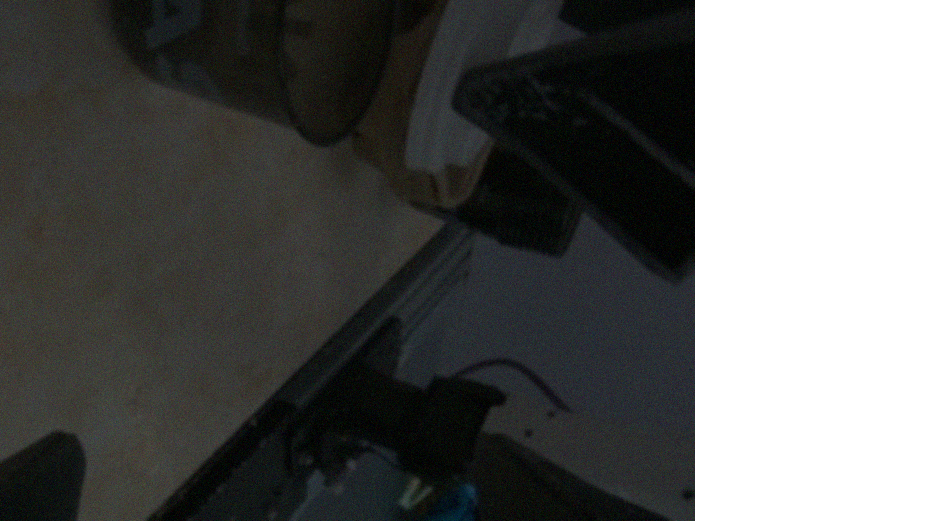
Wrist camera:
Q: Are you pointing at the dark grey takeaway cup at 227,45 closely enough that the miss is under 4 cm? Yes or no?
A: Yes.
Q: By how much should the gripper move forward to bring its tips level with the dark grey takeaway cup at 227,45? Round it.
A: 16 cm.
